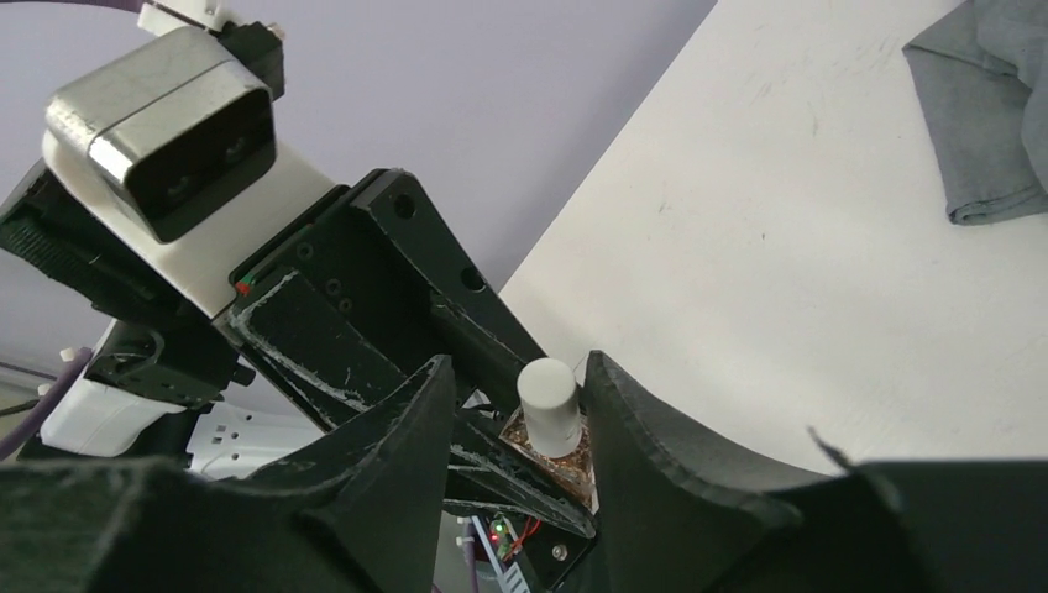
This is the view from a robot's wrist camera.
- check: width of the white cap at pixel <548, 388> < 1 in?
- yes
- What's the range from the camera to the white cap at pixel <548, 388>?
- Depth: 13.8 cm.
